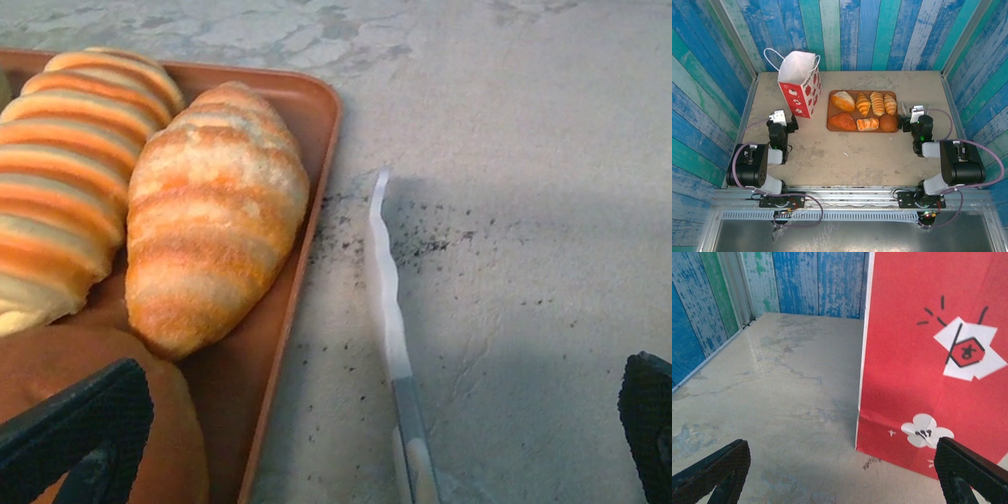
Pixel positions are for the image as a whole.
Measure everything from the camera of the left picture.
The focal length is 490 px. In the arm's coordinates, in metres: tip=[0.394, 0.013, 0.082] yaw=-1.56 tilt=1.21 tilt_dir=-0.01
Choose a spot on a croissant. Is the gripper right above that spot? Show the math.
Croissant: at (215, 213)
Where the gripper would land: (373, 481)
Gap right in the image ~ -0.057 m
Gap up in the image ~ 0.074 m
Image right, in the arm's axes = (cos(yaw), sin(yaw)) = (cos(-1.56), sin(-1.56)) = (0.011, -1.000)
Image up, in the arm's axes = (-sin(yaw), cos(yaw)) = (1.000, 0.011)
Move = gap right * image right + gap up * image up = -0.057 * (0.011, -1.000) + 0.074 * (1.000, 0.011) = (0.073, 0.058) m
New position = tip + move = (0.394, 0.013) + (0.073, 0.058) = (0.467, 0.071) m
Length of the move = sqrt(0.073**2 + 0.058**2) = 0.093 m
Lined up (within 0.02 m)? 0.093 >= 0.02, so no
